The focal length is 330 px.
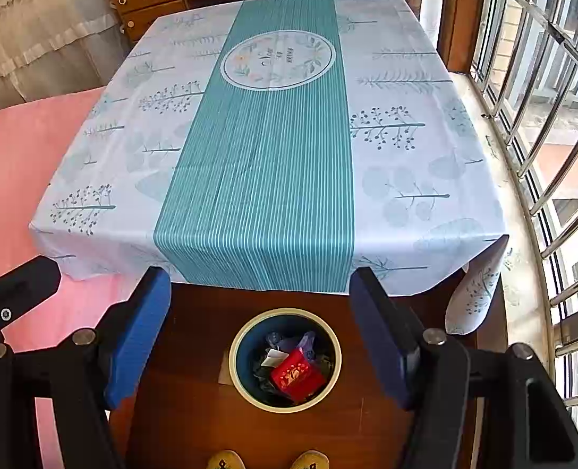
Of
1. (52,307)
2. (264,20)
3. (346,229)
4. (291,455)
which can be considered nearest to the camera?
(346,229)

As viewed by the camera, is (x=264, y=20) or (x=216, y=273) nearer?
(x=216, y=273)

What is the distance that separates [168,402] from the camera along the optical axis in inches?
34.13

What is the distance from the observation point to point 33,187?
2.085ft

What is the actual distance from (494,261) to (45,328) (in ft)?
2.405

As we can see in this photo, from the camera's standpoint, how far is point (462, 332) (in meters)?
0.447

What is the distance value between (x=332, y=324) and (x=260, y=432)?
38.8 cm

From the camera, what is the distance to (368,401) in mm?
832

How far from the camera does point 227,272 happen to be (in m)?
0.404

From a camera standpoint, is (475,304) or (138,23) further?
(138,23)

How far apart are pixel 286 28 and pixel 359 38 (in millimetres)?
155

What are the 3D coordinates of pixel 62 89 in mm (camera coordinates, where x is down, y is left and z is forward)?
(-740, 1221, 1313)

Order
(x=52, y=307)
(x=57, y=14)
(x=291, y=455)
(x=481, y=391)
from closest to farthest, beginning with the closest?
(x=481, y=391) < (x=52, y=307) < (x=291, y=455) < (x=57, y=14)

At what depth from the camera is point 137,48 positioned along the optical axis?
612mm

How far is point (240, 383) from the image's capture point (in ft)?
2.249

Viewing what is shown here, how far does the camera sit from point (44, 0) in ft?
2.926

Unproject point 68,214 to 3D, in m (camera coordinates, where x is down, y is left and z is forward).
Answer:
(-0.017, 0.314, 0.390)

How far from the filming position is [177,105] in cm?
47.7

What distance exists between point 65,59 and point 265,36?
1312 mm

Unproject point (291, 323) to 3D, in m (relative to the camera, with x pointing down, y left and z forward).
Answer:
(0.219, -0.009, 0.776)

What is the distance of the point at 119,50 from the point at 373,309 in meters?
1.690

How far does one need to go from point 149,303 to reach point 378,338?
0.075 metres
